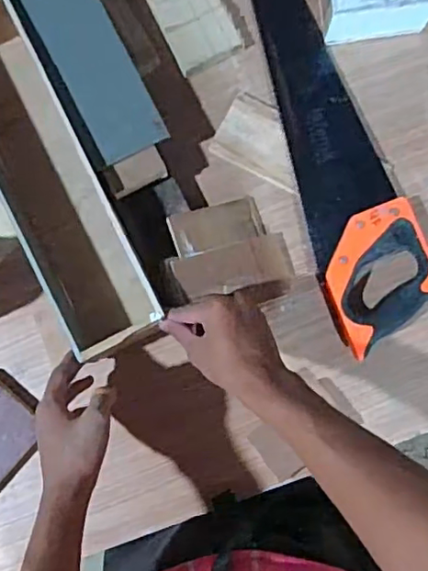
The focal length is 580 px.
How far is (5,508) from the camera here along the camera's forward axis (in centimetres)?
62.5

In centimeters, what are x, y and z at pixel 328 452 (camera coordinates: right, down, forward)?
(8.8, 12.9, 43.9)

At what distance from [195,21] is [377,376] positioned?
449 mm

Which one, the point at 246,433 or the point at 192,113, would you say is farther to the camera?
the point at 192,113

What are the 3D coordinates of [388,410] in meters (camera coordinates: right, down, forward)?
(0.191, 0.139, 0.638)

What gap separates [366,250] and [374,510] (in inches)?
12.19

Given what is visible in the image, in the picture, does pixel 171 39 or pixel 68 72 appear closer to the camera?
pixel 68 72

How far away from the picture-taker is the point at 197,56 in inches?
27.11

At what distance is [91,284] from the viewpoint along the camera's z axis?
0.64 meters

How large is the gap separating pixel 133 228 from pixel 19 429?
25.6 cm

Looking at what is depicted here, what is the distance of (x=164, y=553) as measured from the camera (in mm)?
565

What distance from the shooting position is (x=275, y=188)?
67.3 cm

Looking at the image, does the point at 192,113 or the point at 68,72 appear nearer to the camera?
the point at 68,72

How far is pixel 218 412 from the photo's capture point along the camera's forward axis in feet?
2.08

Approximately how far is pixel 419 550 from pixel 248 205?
15.70 inches

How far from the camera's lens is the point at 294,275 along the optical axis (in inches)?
25.67

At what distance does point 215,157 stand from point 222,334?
251mm

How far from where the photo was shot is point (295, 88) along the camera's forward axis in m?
0.69

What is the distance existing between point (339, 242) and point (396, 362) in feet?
0.48

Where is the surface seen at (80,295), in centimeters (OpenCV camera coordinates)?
(-15.0, 1.2, 64.0)

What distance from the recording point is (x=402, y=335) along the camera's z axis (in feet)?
2.13
